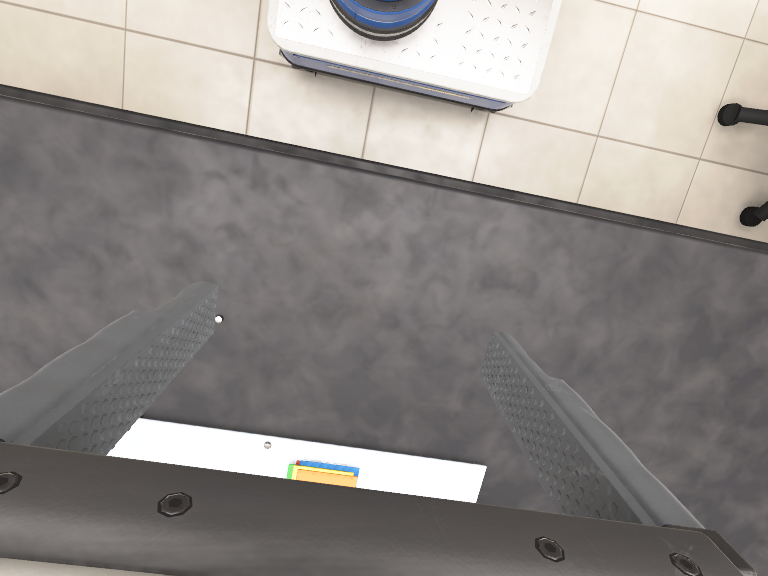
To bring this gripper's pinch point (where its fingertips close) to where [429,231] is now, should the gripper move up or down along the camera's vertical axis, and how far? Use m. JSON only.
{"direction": "up", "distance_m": 0.079}

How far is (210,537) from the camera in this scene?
60 millimetres

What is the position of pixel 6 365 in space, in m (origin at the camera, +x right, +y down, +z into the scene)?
(-0.401, 0.082, 0.462)

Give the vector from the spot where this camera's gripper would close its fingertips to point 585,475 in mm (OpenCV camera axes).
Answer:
(69, 31, -87)

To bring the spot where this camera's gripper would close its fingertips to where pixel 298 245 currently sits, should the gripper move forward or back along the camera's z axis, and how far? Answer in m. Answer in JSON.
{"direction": "forward", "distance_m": 0.237}

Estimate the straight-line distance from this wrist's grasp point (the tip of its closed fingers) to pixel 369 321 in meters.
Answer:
0.26

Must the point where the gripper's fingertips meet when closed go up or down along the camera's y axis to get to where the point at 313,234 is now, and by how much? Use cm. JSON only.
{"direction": "up", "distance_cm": 7.5}

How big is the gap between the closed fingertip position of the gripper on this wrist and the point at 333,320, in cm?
26.4

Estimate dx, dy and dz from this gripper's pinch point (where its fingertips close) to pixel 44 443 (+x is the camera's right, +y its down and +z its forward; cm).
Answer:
(-5.6, 1.1, -11.8)

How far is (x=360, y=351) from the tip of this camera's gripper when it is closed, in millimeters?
277

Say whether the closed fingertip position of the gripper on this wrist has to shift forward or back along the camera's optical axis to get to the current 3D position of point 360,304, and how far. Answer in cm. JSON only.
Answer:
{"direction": "forward", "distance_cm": 25.7}

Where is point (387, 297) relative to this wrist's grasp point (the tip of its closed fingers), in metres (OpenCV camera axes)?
(0.018, -0.011, 0.257)

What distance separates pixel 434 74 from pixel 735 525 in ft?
2.81

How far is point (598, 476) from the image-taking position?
0.377ft

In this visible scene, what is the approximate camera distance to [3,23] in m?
1.01

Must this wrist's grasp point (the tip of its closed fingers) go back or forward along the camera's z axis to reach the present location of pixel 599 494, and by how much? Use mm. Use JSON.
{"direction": "back", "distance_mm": 94}

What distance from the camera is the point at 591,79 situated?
1.11 metres

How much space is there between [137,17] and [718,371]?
1321 mm

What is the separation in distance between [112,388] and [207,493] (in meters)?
0.06

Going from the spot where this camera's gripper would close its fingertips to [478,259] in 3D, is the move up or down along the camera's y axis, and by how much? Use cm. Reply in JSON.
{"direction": "up", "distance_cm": 5.1}
